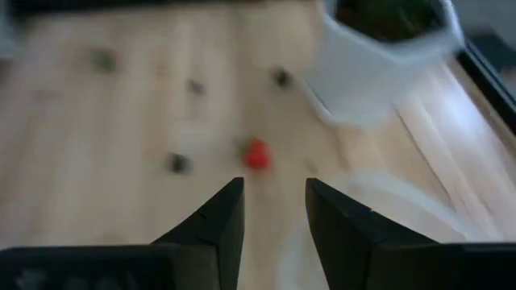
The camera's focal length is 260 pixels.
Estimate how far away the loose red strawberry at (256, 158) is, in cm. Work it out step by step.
Actual span ≈ 3.7 cm
Opposite edges: (256, 138), (256, 169)
Span in pixels = 169 - 138 = 31 px
Depth = focal length * actual span / span in pixels = 260 * 3.7 / 31 = 31.0 cm
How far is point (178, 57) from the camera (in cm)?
41.6
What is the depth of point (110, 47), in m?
0.43
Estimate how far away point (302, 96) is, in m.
0.38
